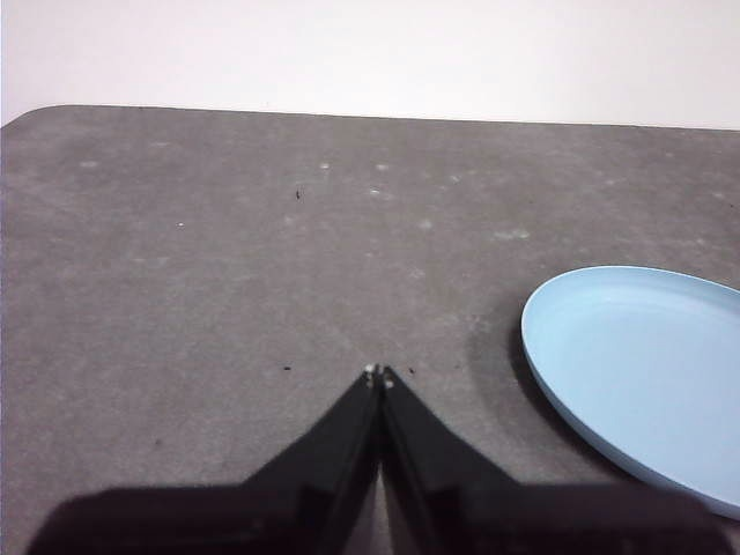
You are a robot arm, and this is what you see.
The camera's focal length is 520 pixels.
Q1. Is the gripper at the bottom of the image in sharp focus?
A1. No, the gripper looks blurry, especially toward the bottom edge.

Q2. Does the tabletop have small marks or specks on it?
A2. Yes, several specks and pale marks.

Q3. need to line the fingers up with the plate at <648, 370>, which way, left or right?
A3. Right

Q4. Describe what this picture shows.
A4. A light blue plate sits at the right on a worn grey-brown surface, with a dark gripper at the bottom and a pale, plain background behind.

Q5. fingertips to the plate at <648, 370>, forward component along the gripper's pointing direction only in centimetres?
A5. 16.5 centimeters

